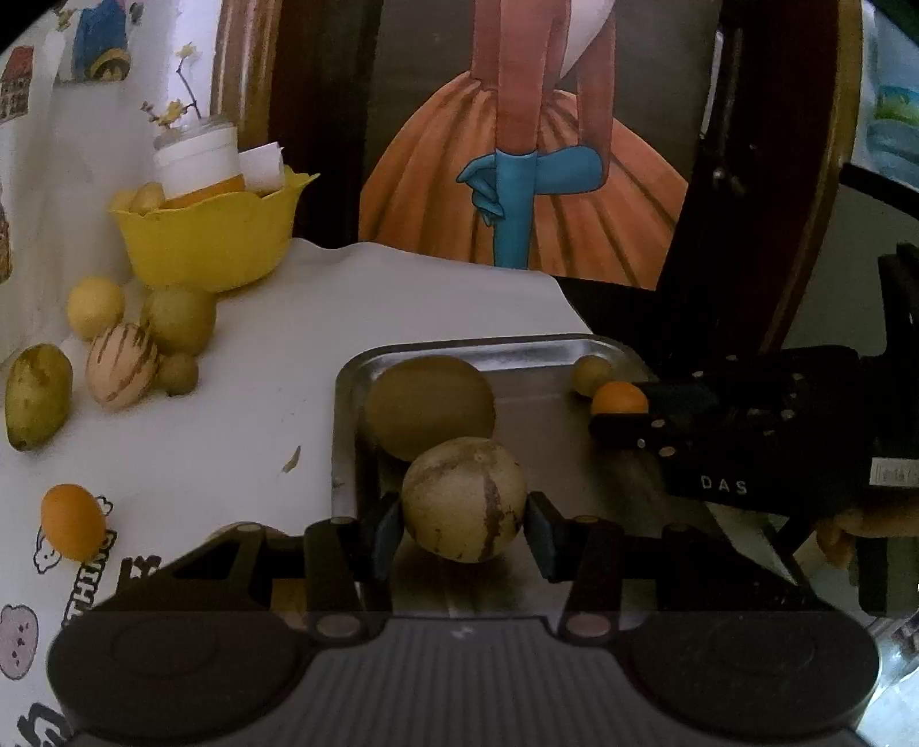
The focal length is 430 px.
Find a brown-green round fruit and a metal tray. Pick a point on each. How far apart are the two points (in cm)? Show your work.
Brown-green round fruit: at (423, 403), depth ≈ 19.2 cm
Metal tray: at (540, 418), depth ≈ 25.0 cm
Difference across the image ≈ 6.5 cm
Depth difference = 25.0 − 19.2 = 5.8 cm
Straight-line distance = √(difference across the image² + depth difference²) = √(6.5² + 5.8²) = 8.7 cm
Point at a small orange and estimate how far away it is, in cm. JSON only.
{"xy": [617, 397], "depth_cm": 22.2}
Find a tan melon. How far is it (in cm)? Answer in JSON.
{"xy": [122, 354], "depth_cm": 18.9}
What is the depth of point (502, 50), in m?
0.50
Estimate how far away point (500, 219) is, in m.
0.69
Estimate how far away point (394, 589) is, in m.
0.16
